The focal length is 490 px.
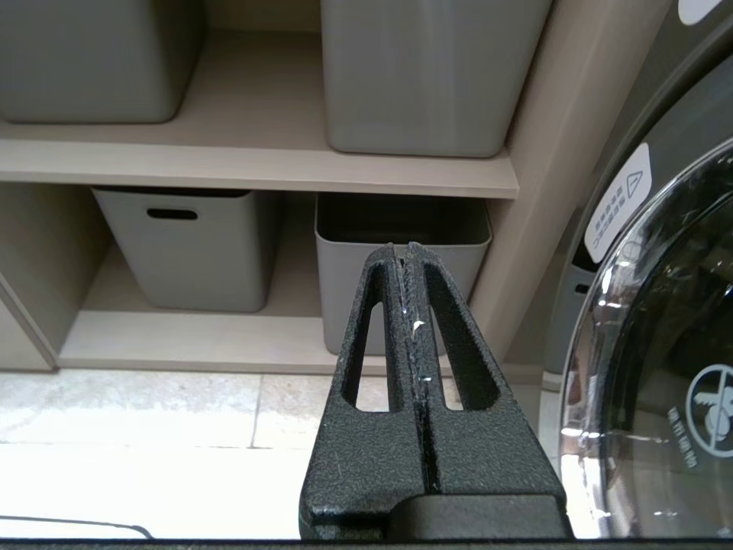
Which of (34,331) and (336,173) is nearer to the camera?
(336,173)

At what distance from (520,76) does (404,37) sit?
14.3 cm

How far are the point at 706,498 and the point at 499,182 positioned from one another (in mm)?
422

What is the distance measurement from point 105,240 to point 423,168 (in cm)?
73.0

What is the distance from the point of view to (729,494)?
285 mm

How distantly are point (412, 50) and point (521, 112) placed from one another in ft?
0.546

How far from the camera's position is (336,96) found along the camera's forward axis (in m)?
0.592

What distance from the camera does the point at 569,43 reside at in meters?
0.499

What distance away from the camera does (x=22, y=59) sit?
1.923 ft

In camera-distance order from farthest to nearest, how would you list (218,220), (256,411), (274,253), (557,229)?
(274,253), (256,411), (218,220), (557,229)

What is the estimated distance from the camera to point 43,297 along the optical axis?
829mm

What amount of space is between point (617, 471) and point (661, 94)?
30.2cm

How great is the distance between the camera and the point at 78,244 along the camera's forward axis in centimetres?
92.9

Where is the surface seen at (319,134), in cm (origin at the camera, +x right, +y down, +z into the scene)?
(-6.5, -19.1, 68.4)

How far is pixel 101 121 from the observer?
2.162 ft

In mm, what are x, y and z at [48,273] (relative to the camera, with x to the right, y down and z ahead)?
(-537, -2, 836)

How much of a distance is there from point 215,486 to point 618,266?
682 mm

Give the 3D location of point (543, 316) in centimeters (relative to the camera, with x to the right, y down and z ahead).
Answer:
(22.2, 5.2, 63.6)

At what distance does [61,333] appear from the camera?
2.901ft

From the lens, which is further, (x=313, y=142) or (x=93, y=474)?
(x=93, y=474)

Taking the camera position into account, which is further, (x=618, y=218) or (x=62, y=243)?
(x=62, y=243)

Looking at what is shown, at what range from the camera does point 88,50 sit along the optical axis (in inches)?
23.05

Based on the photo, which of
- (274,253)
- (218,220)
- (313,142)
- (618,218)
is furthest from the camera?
(274,253)
